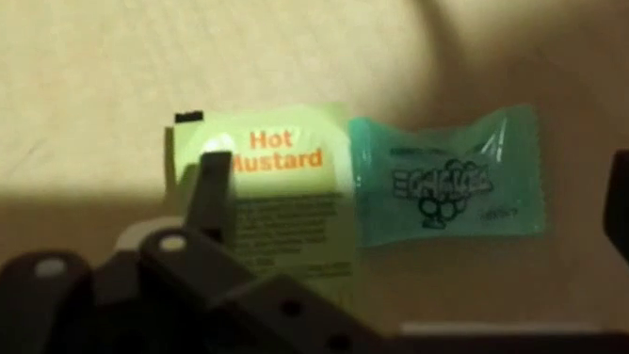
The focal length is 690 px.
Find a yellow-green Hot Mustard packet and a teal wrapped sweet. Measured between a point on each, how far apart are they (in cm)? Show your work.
Yellow-green Hot Mustard packet: pixel (289, 221), depth ≈ 17.8 cm
Teal wrapped sweet: pixel (453, 184), depth ≈ 19.2 cm
Gap across the image ≈ 4.6 cm
Depth gap = 19.2 - 17.8 = 1.4 cm
Straight-line distance = sqrt(gap across the image^2 + depth gap^2) = sqrt(4.6^2 + 1.4^2) = 4.8 cm
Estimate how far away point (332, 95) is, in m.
0.21
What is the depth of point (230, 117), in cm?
19.1
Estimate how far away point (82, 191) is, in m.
0.20
